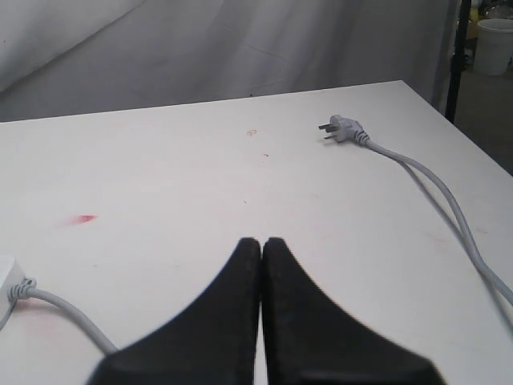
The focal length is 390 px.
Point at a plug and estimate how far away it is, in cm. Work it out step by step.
Position in the image: (345, 128)
Endpoints: (323, 124), (368, 136)
Span in pixels = √((368 - 323)² + (136 - 124)²) = 47 px
Actual span ≈ 5.9 cm
Depth = focal length · actual span / span in pixels = 390 · 5.9 / 47 = 49.0 cm
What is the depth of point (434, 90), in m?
1.007
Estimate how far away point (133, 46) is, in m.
0.876
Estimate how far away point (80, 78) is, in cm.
89.3
